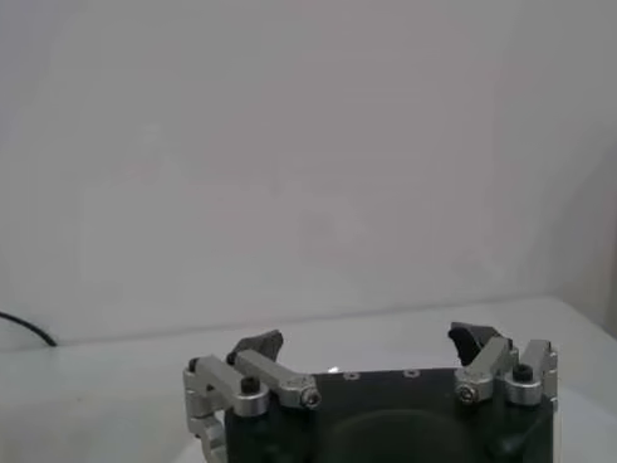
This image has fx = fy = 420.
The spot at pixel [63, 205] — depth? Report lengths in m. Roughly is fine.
0.60 m.
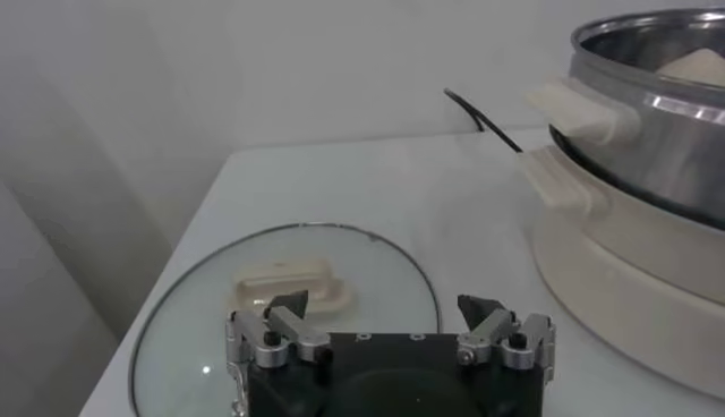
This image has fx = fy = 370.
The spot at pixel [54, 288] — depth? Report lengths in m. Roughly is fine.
0.61 m.
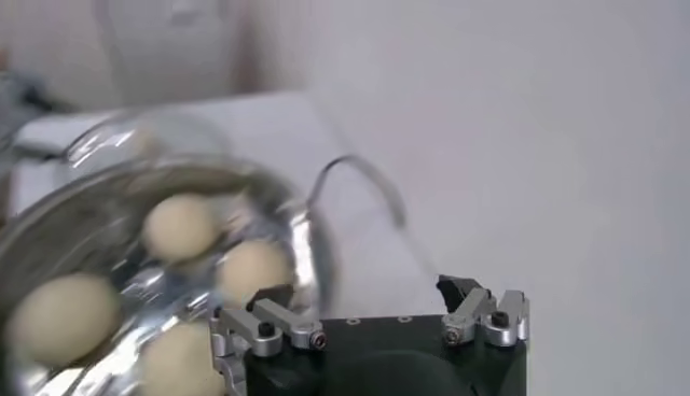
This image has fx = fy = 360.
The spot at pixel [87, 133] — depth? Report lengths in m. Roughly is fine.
0.67 m.
